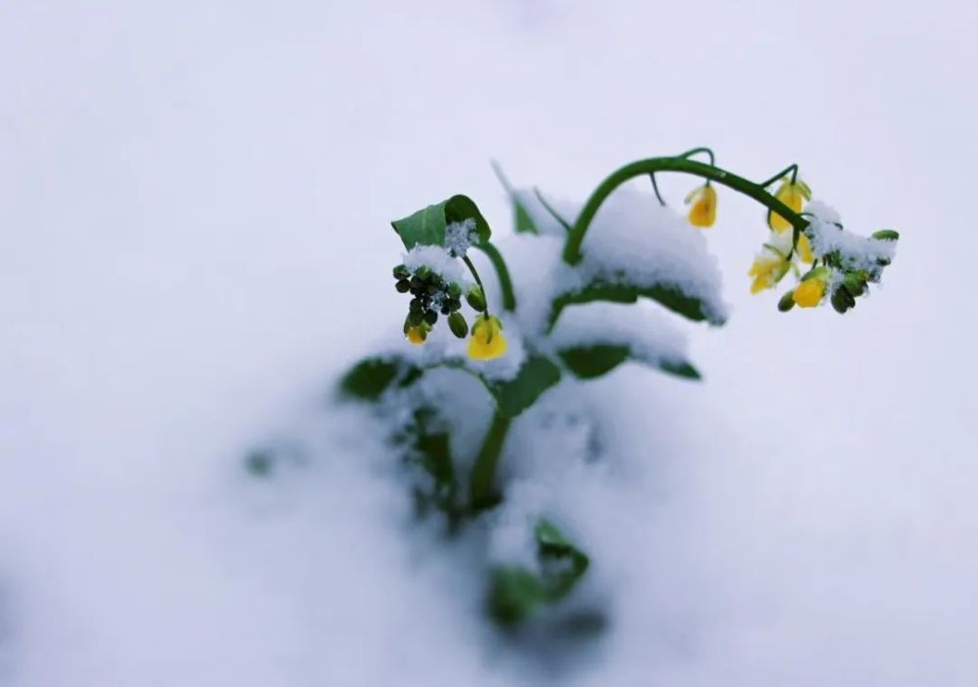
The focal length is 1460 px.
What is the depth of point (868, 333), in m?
0.439
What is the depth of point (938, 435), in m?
0.418
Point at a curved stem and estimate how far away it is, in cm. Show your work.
Location: (669, 167)
Edge pixels: (581, 210), (804, 218)
Apparent size = √((804 - 581)² + (218 - 210)²) = 223 px
Real size ≈ 5.3 cm
Depth = focal length × real size / apparent size = 1460 × 5.3 / 223 = 34.7 cm
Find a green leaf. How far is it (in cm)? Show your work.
Location: (633, 296)
Edge pixels: (558, 296), (721, 320)
Apparent size = √((721 - 558)² + (320 - 296)²) = 165 px
Real size ≈ 4.1 cm
Depth = focal length × real size / apparent size = 1460 × 4.1 / 165 = 36.3 cm
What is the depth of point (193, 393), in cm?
38.8
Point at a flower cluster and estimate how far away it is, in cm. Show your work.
Location: (818, 255)
Edge pixels: (769, 237), (878, 279)
Apparent size = √((878 - 769)² + (279 - 237)²) = 117 px
Real size ≈ 2.6 cm
Depth = focal length × real size / apparent size = 1460 × 2.6 / 117 = 32.4 cm
